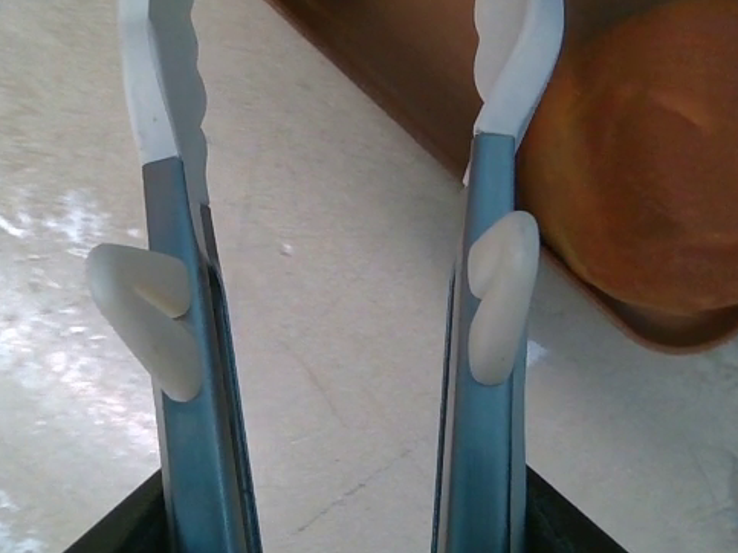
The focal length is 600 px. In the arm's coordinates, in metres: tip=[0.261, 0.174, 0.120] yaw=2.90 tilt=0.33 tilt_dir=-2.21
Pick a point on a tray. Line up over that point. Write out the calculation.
Tray: at (402, 38)
Where the gripper would land: (299, 323)
Offset right in the image ≈ 0.035 m
Offset up in the image ≈ 0.093 m
Image right, in the arm's axes = (cos(yaw), sin(yaw)) = (cos(2.90), sin(2.90)) = (-0.971, 0.239)
Image up, in the arm's axes = (-sin(yaw), cos(yaw)) = (-0.239, -0.971)
Move = offset right × image right + offset up × image up = 0.035 × (-0.971, 0.239) + 0.093 × (-0.239, -0.971) = (-0.056, -0.082) m
Goal = tip + move = (0.261, 0.174) + (-0.056, -0.082) = (0.205, 0.092) m
Distance to move = √((-0.056)² + (-0.082)²) = 0.099 m
Lined up before the move (within 0.02 m)? 0.099 ≥ 0.02, so no
